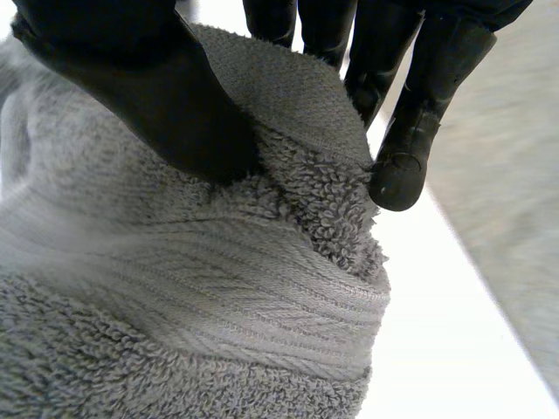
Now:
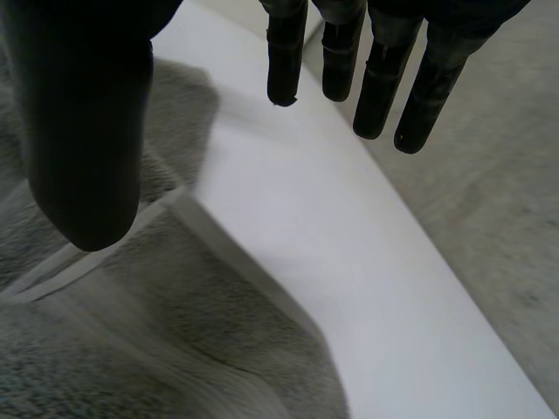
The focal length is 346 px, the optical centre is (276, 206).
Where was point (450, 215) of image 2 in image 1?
[496, 242]
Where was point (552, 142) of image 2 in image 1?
out of view
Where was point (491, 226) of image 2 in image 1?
[542, 260]
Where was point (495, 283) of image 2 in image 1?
[542, 320]
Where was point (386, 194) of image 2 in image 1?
[429, 213]
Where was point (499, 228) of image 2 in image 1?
[551, 263]
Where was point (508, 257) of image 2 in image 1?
out of view
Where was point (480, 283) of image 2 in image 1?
[524, 318]
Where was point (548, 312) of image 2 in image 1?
out of view
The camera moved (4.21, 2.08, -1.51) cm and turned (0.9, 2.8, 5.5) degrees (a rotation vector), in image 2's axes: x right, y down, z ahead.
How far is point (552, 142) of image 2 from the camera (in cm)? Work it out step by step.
Match in image 1: out of view, so can't triangulate
Depth by eye ≈ 52.9 cm
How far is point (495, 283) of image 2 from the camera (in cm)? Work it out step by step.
Match in image 1: (542, 320)
Lens distortion: small
With the camera's turn undone = (542, 320) rotated by (-0.9, -2.8, -5.5) degrees = (527, 297)
Parallax in x = 527 - 495 = 32 px
Pixels from centre = 527 - 276 = 251 px
Depth = (focal length × move right - pixels from centre × move ahead) / parallax = (346 × 4.21 - 251 × (-1.51)) / 32 = (1456.66 - (-379.01)) / 32 = 1835.67 / 32 = 57.4 cm
